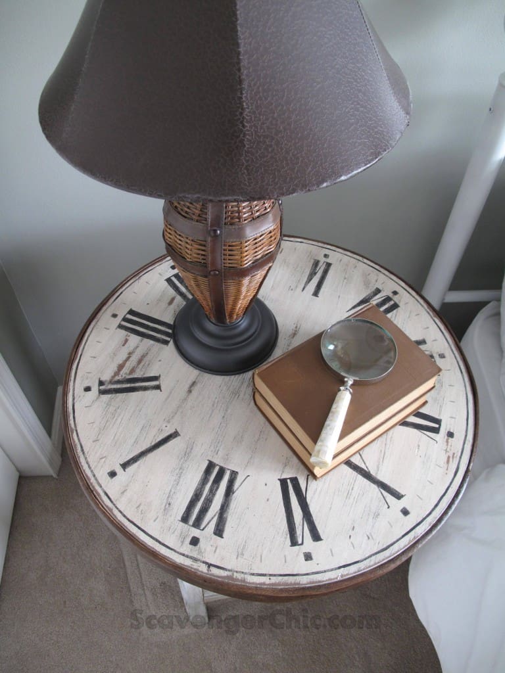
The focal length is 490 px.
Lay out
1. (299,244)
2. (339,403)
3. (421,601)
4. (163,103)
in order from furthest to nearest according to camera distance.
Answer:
(299,244) > (421,601) > (339,403) > (163,103)

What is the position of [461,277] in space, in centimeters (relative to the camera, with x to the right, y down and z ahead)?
(46, -13, 107)

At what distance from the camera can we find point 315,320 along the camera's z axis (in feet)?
2.43

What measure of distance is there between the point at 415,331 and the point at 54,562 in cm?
84

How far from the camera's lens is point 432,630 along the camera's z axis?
0.68 metres

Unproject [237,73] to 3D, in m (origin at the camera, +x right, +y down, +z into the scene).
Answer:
(-0.01, -0.17, 0.32)

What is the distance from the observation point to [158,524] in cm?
54

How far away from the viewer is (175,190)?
346mm

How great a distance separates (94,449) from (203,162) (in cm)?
40

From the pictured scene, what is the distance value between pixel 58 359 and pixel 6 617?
1.73ft

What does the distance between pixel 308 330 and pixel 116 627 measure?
2.24 ft

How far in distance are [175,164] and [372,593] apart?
3.06 ft

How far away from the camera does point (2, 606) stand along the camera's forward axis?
0.95 m

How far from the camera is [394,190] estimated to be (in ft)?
3.00

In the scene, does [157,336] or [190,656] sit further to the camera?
[190,656]

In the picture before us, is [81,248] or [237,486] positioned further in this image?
[81,248]

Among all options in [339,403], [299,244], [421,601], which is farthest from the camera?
[299,244]

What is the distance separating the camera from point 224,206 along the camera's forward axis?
0.49 m

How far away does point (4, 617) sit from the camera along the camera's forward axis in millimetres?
938

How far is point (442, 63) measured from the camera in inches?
28.8

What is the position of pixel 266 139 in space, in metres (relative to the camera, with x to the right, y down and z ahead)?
(0.01, -0.14, 0.34)

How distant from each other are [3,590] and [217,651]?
1.45ft

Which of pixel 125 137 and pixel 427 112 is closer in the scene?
pixel 125 137
